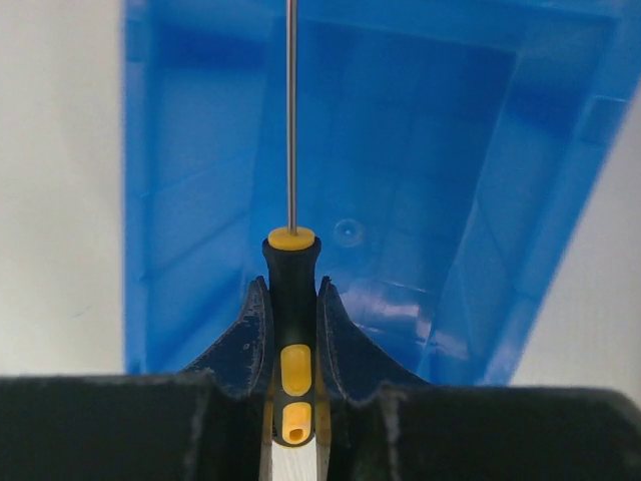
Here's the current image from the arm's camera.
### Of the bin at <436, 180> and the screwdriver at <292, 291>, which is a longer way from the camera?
The bin.

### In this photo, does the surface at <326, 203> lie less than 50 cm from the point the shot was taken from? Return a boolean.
True

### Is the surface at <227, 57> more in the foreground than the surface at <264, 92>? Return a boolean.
True

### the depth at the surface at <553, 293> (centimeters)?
25.1 cm.

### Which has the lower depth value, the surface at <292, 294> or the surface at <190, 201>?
The surface at <292, 294>.

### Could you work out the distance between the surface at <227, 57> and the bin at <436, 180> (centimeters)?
12.5 cm.

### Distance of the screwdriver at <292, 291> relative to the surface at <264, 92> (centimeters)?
15.2 cm.

